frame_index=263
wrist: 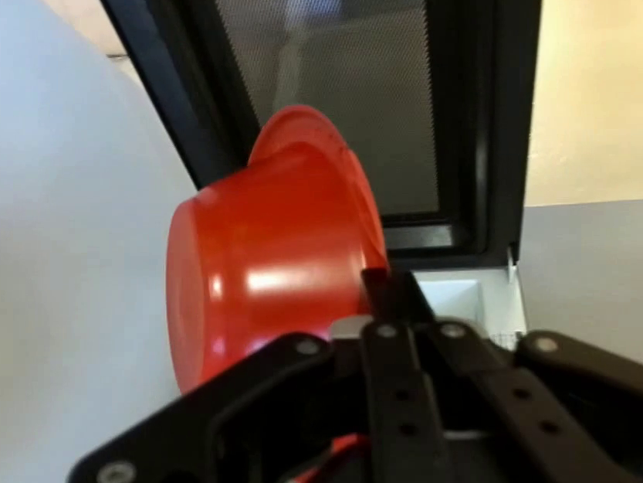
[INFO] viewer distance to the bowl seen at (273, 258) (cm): 18.3
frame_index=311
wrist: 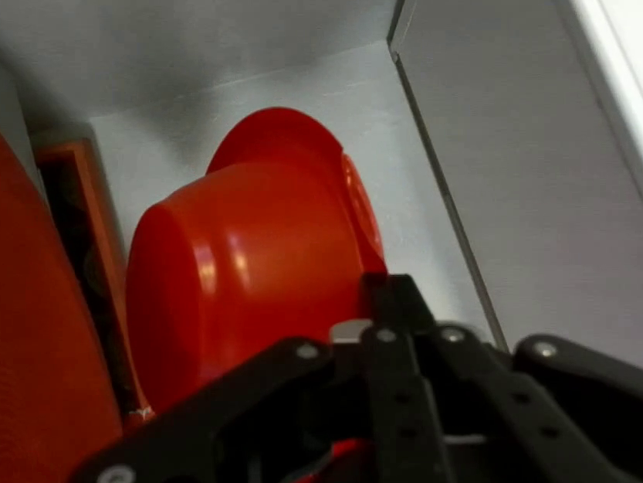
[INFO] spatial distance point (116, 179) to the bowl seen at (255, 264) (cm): 46.1
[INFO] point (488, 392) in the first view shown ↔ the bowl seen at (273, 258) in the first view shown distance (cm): 9.6
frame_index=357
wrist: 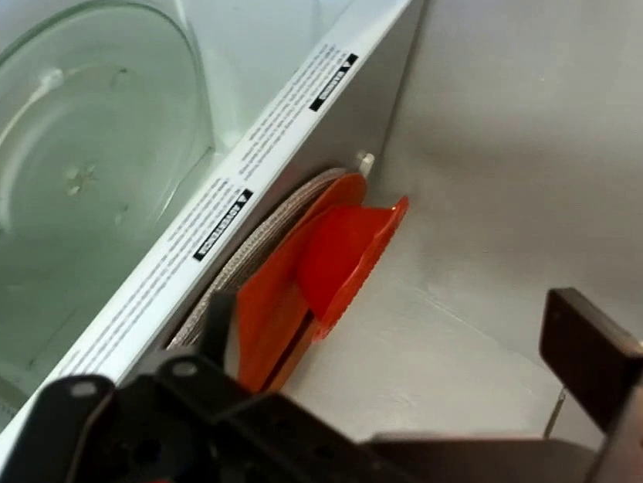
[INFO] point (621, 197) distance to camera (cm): 53.8
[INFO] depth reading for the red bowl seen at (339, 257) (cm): 42.8
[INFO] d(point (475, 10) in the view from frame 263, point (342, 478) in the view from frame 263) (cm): 34.9
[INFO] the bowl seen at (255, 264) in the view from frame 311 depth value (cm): 17.0
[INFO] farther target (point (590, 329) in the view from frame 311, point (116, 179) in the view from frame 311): point (116, 179) in the view from frame 311
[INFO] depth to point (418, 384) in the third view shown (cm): 81.8
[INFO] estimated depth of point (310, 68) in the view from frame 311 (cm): 62.5
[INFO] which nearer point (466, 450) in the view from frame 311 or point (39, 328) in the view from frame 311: point (466, 450) in the view from frame 311
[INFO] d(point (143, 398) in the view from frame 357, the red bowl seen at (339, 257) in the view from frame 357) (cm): 32.0
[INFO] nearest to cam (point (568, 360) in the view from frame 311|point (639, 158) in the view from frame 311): point (568, 360) in the view from frame 311
